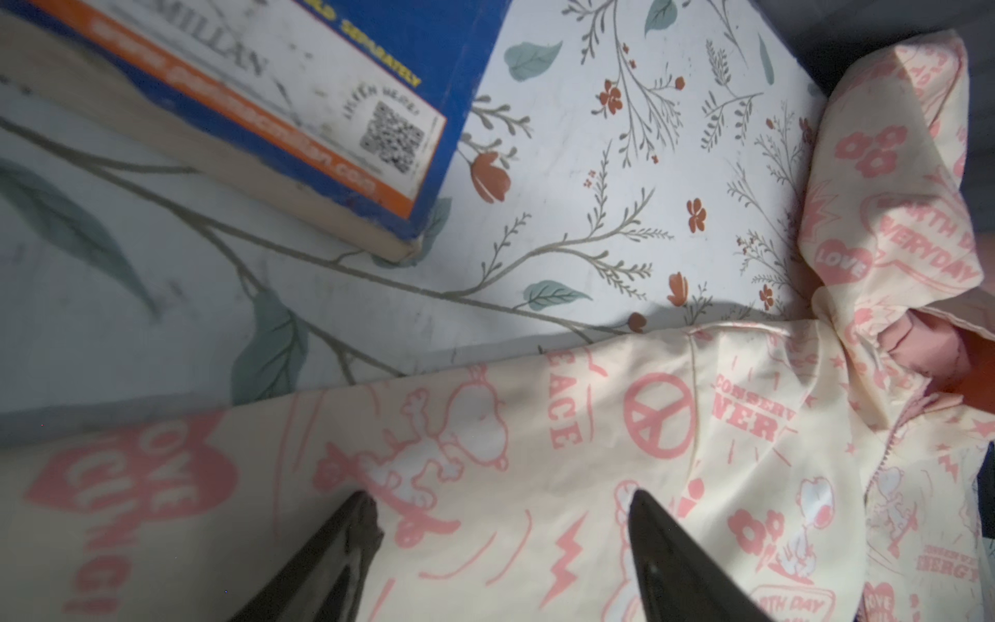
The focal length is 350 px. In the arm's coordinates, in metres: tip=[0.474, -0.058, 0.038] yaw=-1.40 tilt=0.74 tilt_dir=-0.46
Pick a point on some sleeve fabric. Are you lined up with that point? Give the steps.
Sleeve fabric: pixel (539, 431)
Going straight down, the gripper lands at: (475, 488)
Error right in the image ~ 0.025 m
Error up in the image ~ 0.013 m
Image right, in the arm's axes = (cos(yaw), sin(yaw)) = (cos(-1.40), sin(-1.40)) = (0.170, -0.985)
Image up, in the arm's axes = (-sin(yaw), cos(yaw)) = (0.985, 0.170)
Move = error right * image right + error up * image up = 0.025 * (0.170, -0.985) + 0.013 * (0.985, 0.170) = (0.017, -0.022) m
Target = tip + move = (0.474, -0.058) + (0.017, -0.022) = (0.491, -0.080) m
Length of the move = sqrt(0.017**2 + (-0.022)**2) = 0.028 m
Lined up (within 0.02 m)? 0.028 >= 0.02, so no
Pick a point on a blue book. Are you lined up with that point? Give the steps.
Blue book: pixel (269, 109)
Going straight down, the gripper lands at: (475, 488)
Error right in the image ~ -0.056 m
Error up in the image ~ 0.085 m
Image right, in the arm's axes = (cos(yaw), sin(yaw)) = (cos(-1.40), sin(-1.40)) = (0.170, -0.985)
Image up, in the arm's axes = (-sin(yaw), cos(yaw)) = (0.985, 0.170)
Move = error right * image right + error up * image up = -0.056 * (0.170, -0.985) + 0.085 * (0.985, 0.170) = (0.074, 0.070) m
Target = tip + move = (0.474, -0.058) + (0.074, 0.070) = (0.548, 0.012) m
Length of the move = sqrt(0.074**2 + 0.070**2) = 0.102 m
Lined up (within 0.02 m)? 0.102 >= 0.02, so no
